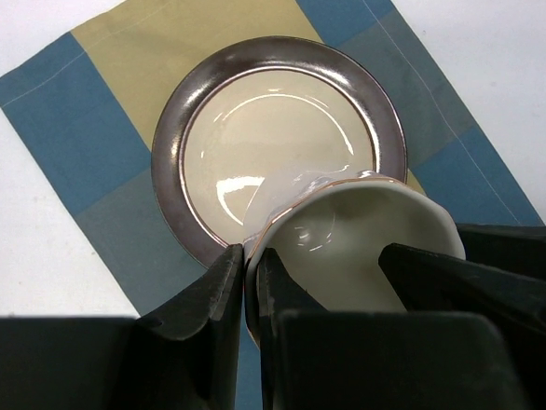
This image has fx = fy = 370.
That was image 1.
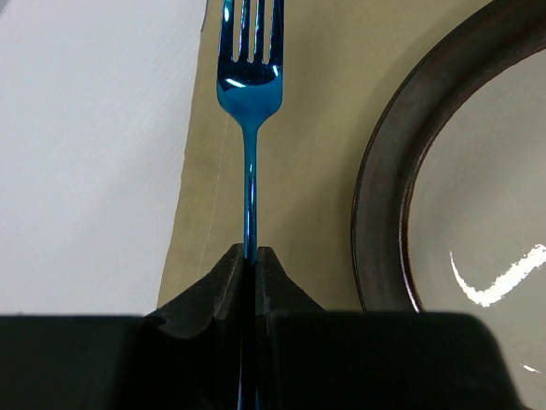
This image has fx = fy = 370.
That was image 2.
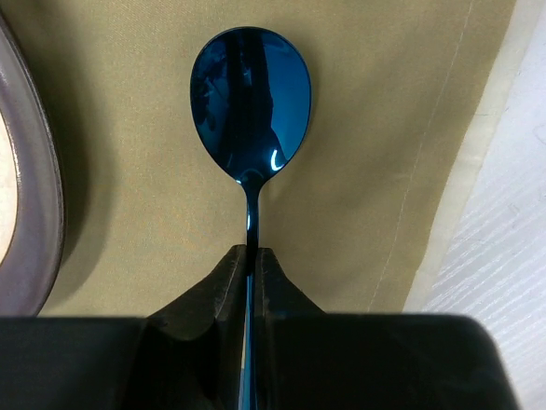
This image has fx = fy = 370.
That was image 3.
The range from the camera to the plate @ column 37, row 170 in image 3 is 12.9cm.
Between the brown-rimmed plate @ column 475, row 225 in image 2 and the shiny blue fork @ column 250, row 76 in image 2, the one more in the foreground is the shiny blue fork.
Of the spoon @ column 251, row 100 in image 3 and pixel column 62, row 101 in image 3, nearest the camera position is the spoon @ column 251, row 100 in image 3.
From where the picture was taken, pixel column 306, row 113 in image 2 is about 19.7cm away.
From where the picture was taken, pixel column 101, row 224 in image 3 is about 15.6cm away.
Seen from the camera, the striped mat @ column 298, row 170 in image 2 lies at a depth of 19.9cm.
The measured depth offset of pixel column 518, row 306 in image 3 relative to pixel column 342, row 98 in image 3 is 2.5cm.
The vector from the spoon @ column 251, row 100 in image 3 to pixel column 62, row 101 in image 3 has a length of 7.9cm.
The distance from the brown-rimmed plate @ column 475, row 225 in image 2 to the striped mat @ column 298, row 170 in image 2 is 9.1cm.
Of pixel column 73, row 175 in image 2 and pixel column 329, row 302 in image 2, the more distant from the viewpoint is pixel column 73, row 175 in image 2.
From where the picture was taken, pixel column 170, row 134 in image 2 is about 22.0cm away.
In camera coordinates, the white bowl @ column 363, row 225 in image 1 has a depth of 17.2cm.
